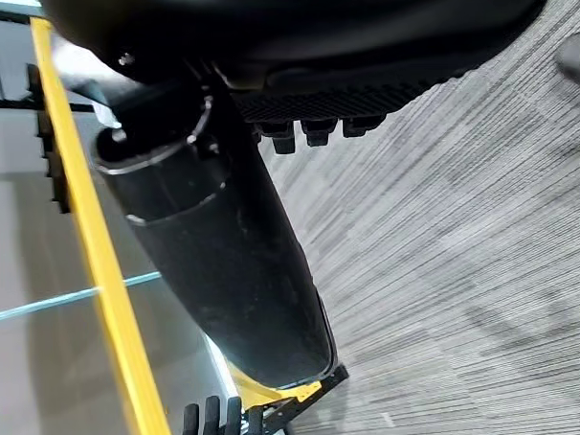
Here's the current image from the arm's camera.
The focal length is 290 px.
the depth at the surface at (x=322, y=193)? About 90.3 centimeters.
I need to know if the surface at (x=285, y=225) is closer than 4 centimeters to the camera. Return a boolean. False
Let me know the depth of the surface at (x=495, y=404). About 62.0 centimeters.
